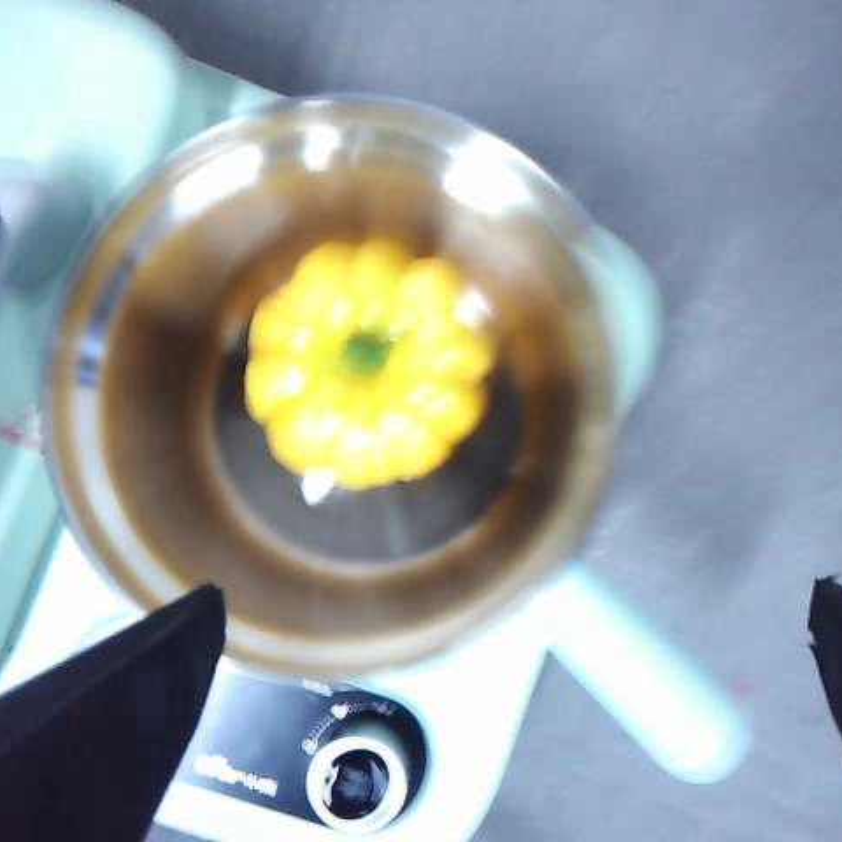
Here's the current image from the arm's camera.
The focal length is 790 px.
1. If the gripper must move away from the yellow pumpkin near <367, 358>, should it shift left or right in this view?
Right
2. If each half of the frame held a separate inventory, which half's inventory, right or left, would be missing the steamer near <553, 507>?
Left
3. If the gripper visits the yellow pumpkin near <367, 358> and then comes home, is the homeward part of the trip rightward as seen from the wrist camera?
Yes
